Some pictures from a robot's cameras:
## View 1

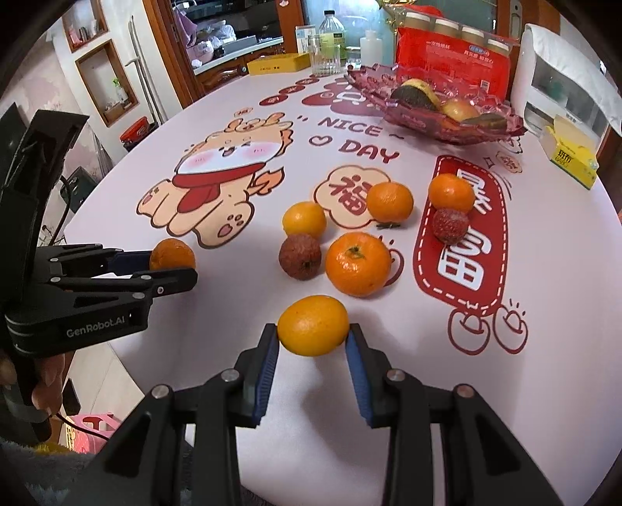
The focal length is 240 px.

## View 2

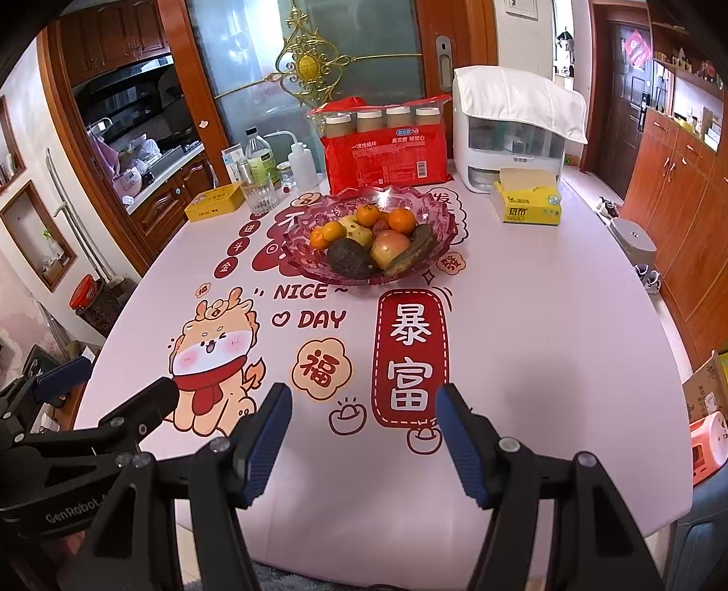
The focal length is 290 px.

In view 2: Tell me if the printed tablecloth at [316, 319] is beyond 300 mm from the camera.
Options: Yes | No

Yes

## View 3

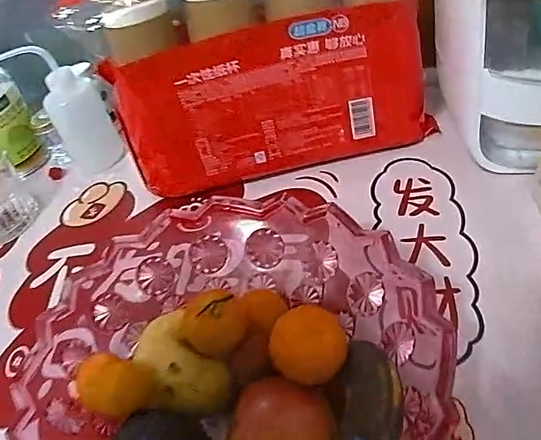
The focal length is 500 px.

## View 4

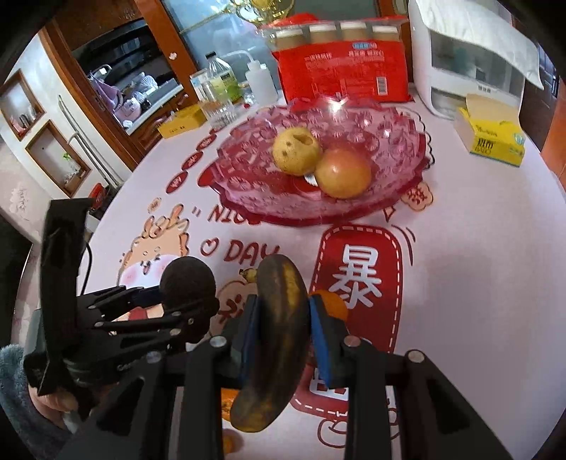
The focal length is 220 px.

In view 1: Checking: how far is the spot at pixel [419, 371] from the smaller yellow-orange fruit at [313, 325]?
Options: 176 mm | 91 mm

91 mm

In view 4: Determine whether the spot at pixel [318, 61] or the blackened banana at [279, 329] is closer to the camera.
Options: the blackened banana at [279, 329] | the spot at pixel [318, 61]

the blackened banana at [279, 329]

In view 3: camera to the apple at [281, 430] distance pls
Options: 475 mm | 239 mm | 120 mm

239 mm

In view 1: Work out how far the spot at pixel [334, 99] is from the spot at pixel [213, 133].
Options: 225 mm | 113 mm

225 mm

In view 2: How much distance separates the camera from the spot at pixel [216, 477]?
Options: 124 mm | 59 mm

59 mm

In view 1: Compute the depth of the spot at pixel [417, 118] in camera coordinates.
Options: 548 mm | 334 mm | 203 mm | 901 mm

203 mm

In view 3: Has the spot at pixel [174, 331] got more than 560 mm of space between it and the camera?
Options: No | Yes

No

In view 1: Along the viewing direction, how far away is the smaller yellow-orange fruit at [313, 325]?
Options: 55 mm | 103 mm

103 mm

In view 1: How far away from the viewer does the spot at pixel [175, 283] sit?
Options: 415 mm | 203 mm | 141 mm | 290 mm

141 mm

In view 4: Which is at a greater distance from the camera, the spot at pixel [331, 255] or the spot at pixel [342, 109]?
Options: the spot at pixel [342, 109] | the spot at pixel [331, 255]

the spot at pixel [342, 109]

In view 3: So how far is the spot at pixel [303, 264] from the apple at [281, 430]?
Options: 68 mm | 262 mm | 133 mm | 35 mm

133 mm

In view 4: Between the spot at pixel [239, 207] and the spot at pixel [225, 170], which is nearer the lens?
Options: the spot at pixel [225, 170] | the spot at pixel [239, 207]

the spot at pixel [239, 207]

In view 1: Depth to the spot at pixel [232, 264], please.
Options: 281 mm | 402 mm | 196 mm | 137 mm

196 mm

